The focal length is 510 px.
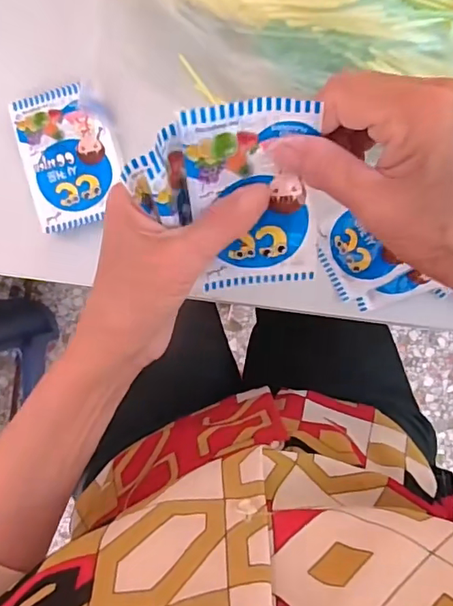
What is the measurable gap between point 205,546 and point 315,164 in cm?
18.7

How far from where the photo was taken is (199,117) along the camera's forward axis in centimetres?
23.4

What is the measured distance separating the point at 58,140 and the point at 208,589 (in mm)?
321

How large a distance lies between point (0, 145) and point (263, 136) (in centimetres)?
28.4

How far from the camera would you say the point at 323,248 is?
1.326ft

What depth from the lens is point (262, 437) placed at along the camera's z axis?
381mm

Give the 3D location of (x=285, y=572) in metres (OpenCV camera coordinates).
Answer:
(0.026, 0.121, 0.228)

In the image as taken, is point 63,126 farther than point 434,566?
Yes

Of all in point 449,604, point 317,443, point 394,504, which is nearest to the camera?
point 449,604

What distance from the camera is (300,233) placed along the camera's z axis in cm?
28.2

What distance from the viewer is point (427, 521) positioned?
250 mm

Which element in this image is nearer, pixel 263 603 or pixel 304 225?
pixel 263 603

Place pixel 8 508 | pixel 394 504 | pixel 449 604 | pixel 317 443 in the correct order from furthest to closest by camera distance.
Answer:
1. pixel 317 443
2. pixel 394 504
3. pixel 8 508
4. pixel 449 604

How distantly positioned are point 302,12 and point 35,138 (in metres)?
0.208

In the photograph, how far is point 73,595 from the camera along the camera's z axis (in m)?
0.217

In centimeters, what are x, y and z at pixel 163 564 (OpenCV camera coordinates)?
(-2.9, 12.2, 23.5)

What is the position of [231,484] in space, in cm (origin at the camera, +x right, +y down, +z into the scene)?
(0.3, 10.1, 28.2)

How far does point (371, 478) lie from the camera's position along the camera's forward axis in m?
0.330

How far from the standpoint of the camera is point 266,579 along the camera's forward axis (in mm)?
221

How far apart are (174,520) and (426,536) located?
121 mm

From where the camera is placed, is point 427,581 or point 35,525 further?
point 35,525

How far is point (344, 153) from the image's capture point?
238 millimetres

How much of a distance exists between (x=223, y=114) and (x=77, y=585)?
0.722ft
